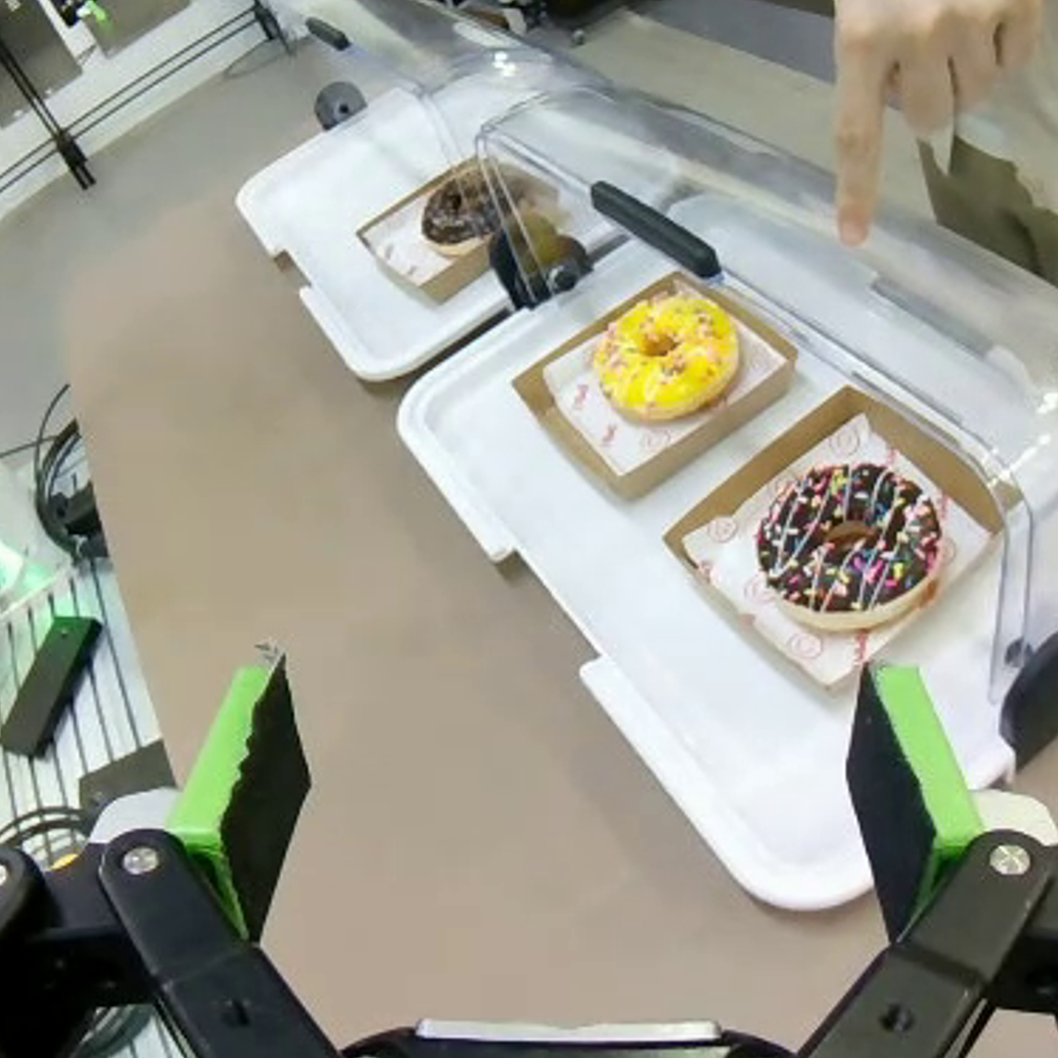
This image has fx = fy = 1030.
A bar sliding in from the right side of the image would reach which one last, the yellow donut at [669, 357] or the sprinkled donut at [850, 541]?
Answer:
The yellow donut
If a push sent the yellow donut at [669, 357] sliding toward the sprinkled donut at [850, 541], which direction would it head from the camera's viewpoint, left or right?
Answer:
Right
